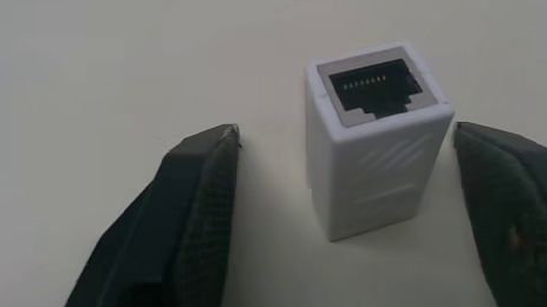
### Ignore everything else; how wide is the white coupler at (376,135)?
2.7 cm

